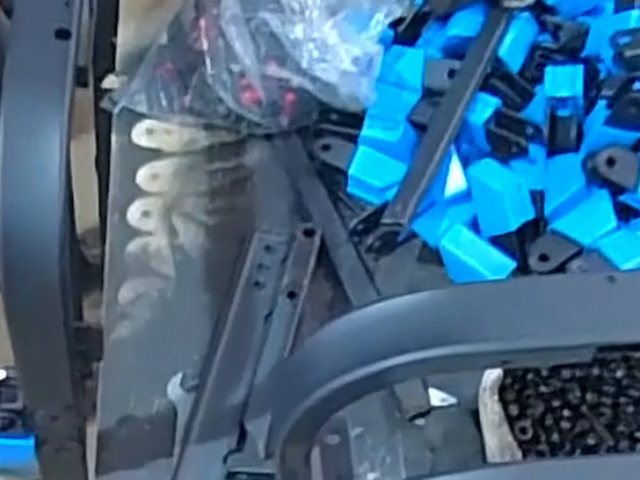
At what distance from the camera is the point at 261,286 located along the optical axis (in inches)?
27.73

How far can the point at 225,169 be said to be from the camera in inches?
30.39

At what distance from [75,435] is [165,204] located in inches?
9.78

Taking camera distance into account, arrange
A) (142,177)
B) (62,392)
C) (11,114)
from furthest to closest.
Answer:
(142,177), (62,392), (11,114)

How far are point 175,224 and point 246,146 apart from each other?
0.307 ft

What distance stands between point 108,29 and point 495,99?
0.372m

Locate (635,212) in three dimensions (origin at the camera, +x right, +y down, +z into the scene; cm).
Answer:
(23.7, -2.0, 70.7)

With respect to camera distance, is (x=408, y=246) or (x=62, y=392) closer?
(x=62, y=392)

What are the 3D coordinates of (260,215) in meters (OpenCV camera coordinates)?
(-0.048, -0.020, 0.741)

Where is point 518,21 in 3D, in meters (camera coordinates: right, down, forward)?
(0.165, -0.182, 0.788)

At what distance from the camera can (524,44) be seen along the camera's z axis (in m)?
0.783

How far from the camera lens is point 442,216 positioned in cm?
70.9

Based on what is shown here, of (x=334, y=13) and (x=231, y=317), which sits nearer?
(x=231, y=317)

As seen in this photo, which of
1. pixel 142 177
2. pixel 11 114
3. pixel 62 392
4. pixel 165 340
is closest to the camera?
pixel 11 114

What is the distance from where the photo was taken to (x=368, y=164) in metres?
0.747

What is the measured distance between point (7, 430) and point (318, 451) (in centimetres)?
20.8

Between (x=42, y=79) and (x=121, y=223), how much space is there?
1.088ft

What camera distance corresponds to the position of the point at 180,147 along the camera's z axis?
0.794 meters

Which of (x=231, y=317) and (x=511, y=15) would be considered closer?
(x=231, y=317)

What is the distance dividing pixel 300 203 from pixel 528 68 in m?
0.224

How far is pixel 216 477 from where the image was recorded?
61.2cm

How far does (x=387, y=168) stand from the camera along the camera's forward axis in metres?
0.745

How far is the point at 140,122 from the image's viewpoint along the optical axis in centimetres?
80.0
